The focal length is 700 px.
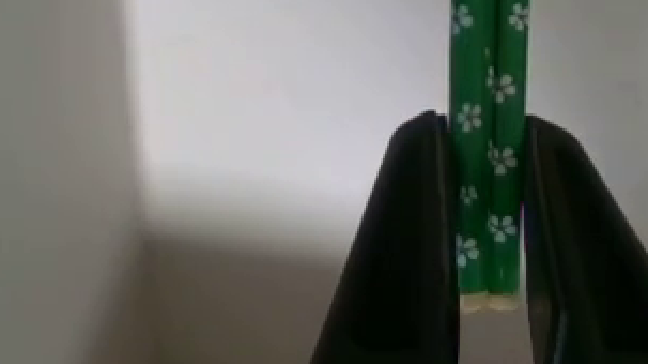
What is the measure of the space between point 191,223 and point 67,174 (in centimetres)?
5.4

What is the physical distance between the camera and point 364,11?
0.584 feet

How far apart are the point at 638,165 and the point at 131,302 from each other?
157 millimetres

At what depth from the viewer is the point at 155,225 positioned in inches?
8.98

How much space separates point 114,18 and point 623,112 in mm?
133

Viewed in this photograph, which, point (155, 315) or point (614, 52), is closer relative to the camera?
point (614, 52)

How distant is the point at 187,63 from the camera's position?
0.196 m

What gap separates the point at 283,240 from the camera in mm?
225

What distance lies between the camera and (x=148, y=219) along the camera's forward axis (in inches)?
8.87

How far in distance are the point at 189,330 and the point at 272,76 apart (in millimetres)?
106

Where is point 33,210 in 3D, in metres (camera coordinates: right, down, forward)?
(-0.064, 0.006, 0.170)

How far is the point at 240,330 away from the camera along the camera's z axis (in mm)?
250

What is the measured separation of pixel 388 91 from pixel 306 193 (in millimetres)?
43

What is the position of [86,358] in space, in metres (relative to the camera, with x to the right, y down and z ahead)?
(-0.064, 0.048, 0.208)

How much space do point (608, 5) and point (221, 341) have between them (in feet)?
0.558

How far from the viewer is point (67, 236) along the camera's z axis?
18.6cm

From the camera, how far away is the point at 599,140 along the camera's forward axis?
0.182m

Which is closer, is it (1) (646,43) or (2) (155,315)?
(1) (646,43)

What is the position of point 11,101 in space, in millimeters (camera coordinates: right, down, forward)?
(-63, -17, 155)

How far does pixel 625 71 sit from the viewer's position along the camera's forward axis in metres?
0.171
